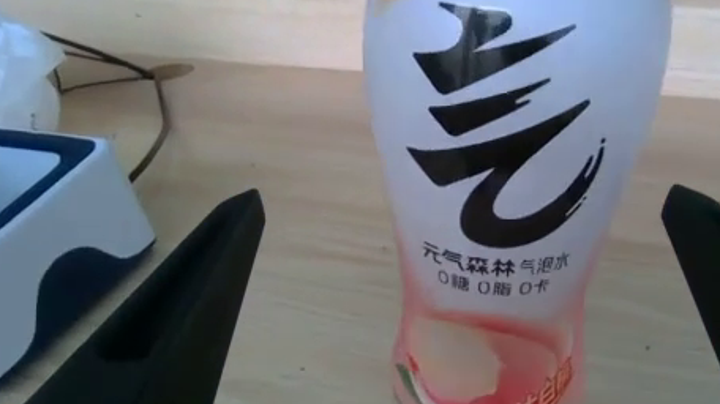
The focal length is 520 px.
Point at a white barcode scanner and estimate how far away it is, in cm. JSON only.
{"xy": [40, 234], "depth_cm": 22.3}
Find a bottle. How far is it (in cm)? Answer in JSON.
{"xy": [517, 27], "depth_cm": 8.3}
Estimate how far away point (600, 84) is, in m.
0.09
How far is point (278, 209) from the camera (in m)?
0.32
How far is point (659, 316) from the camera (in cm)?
24.0
